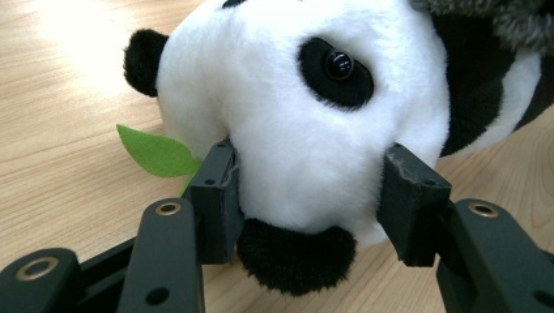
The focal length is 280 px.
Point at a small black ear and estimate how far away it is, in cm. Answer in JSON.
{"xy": [146, 42], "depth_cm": 13.0}
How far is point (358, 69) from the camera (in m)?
0.100
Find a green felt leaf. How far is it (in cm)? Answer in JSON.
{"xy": [162, 155], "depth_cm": 14.7}
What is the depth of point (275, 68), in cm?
9.6
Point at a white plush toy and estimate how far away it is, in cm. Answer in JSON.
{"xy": [318, 80], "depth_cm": 9.8}
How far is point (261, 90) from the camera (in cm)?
9.8
